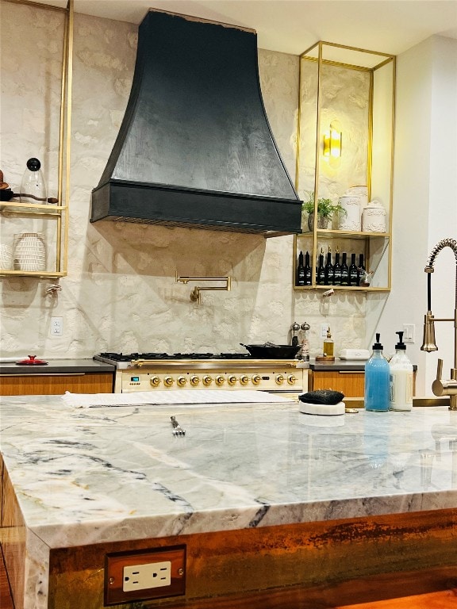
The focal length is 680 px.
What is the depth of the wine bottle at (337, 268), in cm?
518.4
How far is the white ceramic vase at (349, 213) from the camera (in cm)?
518.4
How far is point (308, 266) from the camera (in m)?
5.156
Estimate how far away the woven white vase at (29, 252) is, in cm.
423.8
